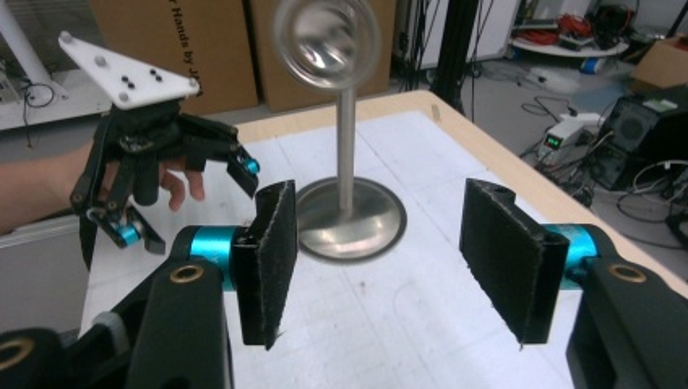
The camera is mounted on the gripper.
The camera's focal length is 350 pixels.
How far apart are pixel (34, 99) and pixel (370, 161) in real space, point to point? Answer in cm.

~215.5 centimetres

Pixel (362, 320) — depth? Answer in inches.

~12.8 inches

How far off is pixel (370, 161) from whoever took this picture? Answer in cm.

~51.4 centimetres

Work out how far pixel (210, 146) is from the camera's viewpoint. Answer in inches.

~12.9 inches

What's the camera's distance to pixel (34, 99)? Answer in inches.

~71.9 inches

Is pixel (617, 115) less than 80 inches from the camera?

Yes

